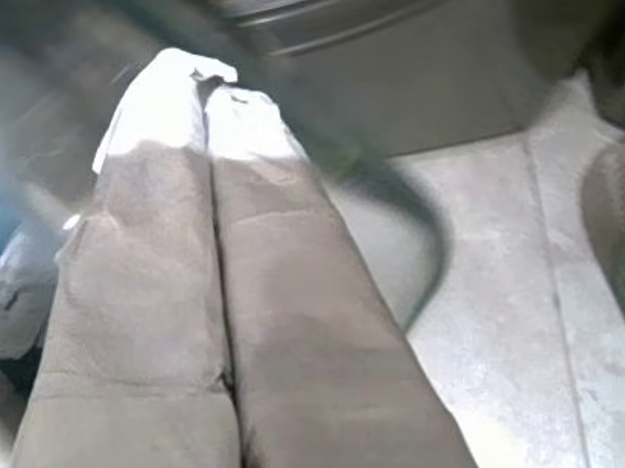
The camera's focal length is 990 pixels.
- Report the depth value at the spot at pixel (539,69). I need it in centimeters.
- ~90.3 centimeters
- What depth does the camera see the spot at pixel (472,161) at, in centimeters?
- ~104.3 centimeters
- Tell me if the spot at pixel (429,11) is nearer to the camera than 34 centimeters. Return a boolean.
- false
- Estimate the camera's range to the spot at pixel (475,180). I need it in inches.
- ~40.8 inches
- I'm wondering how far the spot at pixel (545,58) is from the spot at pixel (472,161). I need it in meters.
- ~0.180 meters
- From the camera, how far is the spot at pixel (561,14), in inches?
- ~31.7 inches
